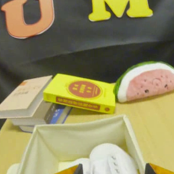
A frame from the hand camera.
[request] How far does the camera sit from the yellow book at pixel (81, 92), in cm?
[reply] 55.6cm.
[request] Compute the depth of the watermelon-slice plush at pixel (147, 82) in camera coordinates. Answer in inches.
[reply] 21.1in.
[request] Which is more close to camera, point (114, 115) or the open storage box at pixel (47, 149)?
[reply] The open storage box at pixel (47, 149).
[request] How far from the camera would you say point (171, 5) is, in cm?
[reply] 64.2cm.
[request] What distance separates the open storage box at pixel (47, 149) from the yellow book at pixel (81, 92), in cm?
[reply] 28.5cm.
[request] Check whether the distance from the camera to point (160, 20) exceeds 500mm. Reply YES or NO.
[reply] YES.
